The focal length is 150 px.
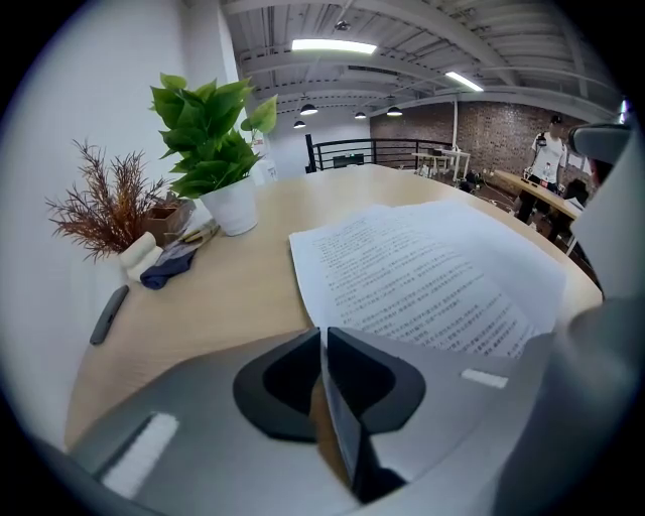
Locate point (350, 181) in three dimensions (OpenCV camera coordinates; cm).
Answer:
(9.5, -23.7, 46.1)

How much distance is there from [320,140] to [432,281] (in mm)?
6520

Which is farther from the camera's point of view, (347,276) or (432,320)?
(347,276)

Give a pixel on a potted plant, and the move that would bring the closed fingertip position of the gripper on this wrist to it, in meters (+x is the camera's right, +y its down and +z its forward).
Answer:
[214, 152], offset (-0.183, -0.221, 0.079)

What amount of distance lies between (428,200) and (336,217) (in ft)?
0.719

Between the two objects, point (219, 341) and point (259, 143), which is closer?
point (219, 341)

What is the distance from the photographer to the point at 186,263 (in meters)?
0.210

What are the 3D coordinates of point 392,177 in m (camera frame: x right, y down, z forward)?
(0.247, -0.265, 0.461)

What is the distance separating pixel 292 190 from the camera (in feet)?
1.554

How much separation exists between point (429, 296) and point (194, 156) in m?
0.374

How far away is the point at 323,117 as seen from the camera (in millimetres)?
4500

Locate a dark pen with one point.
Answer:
[110,313]

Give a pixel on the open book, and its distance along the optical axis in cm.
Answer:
(434,282), 11.9 cm

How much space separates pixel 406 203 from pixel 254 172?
1.321 metres

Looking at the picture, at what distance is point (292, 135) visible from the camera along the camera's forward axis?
467.3 cm

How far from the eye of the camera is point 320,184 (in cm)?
48.1

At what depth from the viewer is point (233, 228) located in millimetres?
270

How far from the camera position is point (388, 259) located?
0.154m

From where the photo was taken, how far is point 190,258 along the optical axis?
24.2 centimetres

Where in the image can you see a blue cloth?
[166, 269]

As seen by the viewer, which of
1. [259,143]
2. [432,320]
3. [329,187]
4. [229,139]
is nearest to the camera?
[432,320]

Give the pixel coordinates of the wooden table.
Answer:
(237,296)
